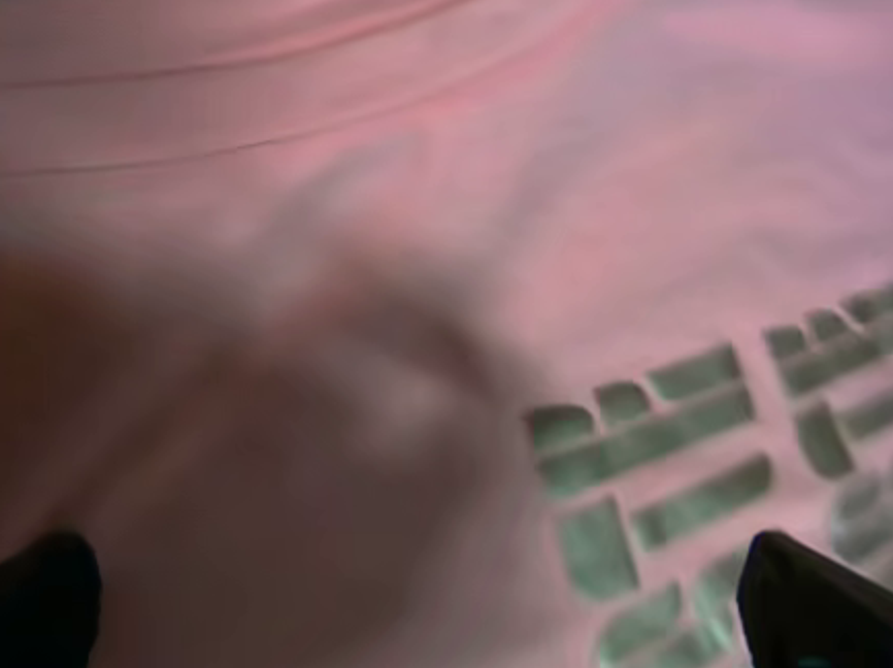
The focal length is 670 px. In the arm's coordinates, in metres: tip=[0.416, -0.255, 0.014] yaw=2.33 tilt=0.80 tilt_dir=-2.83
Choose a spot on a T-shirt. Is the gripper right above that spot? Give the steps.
T-shirt: pixel (413, 285)
Spot straight below the gripper: (346, 556)
Offset right in the picture ≈ 0.012 m
Offset up in the picture ≈ 0.051 m
Picture right, in the arm's axes = (cos(yaw), sin(yaw)) = (cos(2.33), sin(2.33)) = (-0.688, 0.725)
Picture up, in the arm's axes = (-sin(yaw), cos(yaw)) = (-0.725, -0.688)
Move = offset right · picture right + offset up · picture up = 0.012 · (-0.688, 0.725) + 0.051 · (-0.725, -0.688) = (-0.045, -0.026) m
Goal = tip + move = (0.416, -0.255) + (-0.045, -0.026) = (0.371, -0.281) m
Length of the move = √((-0.045)² + (-0.026)²) = 0.052 m
Lined up (within 0.02 m)? 0.052 ≥ 0.02, so no
